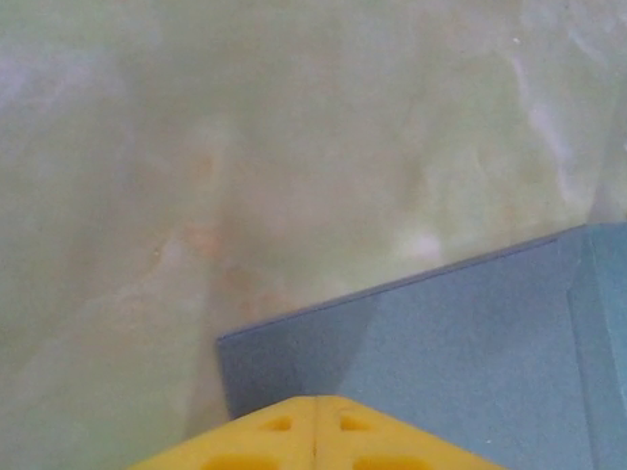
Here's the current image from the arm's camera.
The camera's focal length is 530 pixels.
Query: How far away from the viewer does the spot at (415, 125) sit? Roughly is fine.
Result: 12 centimeters
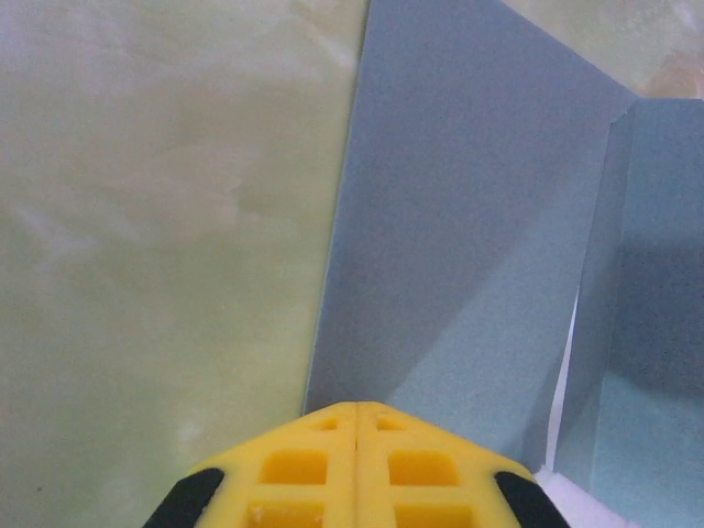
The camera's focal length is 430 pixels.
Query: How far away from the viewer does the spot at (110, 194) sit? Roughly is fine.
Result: 7 centimeters
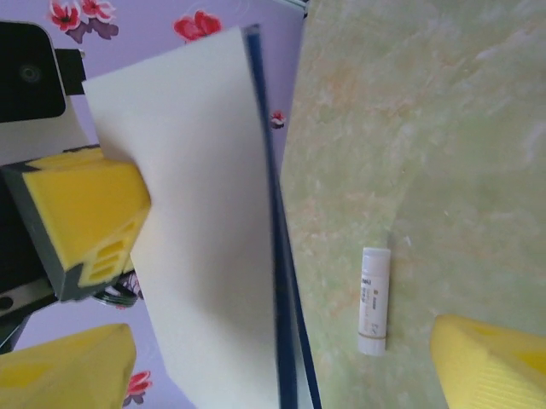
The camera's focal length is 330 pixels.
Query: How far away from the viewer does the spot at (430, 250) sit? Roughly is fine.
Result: 28 centimeters
